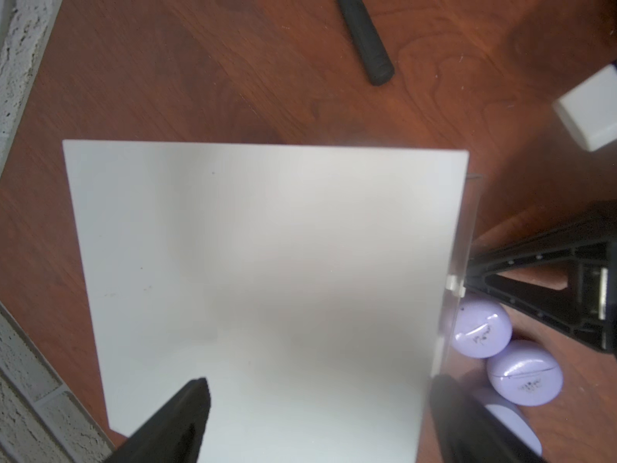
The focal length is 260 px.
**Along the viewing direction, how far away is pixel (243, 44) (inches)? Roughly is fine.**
Relative to the camera, pixel (243, 44) sits at a depth of 10 in.

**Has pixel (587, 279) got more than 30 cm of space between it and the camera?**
No.

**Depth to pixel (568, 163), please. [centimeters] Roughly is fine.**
Looking through the camera, pixel (568, 163) is about 18 cm away.

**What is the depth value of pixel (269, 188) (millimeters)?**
Pixel (269, 188) sits 93 mm from the camera.

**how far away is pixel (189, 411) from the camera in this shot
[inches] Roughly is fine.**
Measured from the camera, pixel (189, 411) is 3 in away.

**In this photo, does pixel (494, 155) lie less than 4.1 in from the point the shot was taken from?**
No.

